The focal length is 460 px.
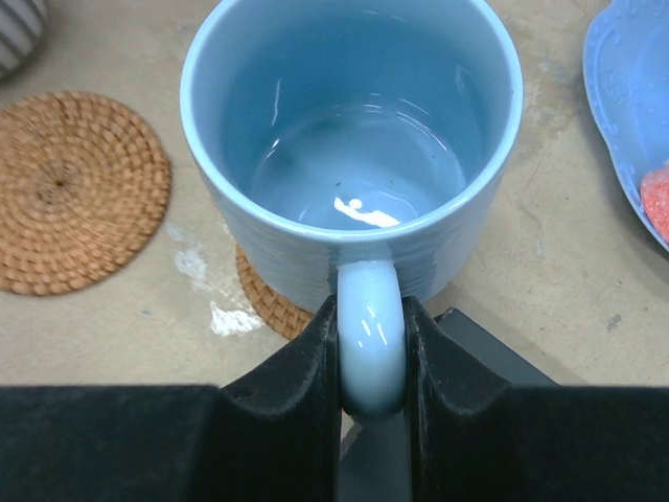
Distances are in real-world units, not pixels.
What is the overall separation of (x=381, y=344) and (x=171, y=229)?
0.16 meters

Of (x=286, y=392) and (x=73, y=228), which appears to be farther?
(x=73, y=228)

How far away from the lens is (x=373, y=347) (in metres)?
0.11

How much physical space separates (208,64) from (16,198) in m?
0.16

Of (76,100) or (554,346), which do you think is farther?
(76,100)

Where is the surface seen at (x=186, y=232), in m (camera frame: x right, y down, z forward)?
(-0.074, -0.009, 0.236)

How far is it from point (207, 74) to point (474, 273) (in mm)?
156

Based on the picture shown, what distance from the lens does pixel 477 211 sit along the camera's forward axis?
11.9 centimetres

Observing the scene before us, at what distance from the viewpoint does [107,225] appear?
0.762 feet

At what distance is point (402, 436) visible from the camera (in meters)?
0.17

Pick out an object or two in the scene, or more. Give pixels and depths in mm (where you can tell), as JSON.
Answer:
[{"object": "mug", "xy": [350, 157], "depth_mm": 184}, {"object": "coaster", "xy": [267, 298]}]

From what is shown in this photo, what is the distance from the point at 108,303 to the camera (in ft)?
0.75

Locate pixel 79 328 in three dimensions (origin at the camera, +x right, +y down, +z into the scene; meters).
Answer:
(-0.120, 0.037, 0.225)

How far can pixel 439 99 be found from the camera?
162 millimetres

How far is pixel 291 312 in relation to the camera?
218 mm

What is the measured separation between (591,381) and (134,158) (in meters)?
0.26

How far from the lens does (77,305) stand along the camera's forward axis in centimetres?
22.8

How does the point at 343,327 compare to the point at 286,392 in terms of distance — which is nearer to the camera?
the point at 286,392
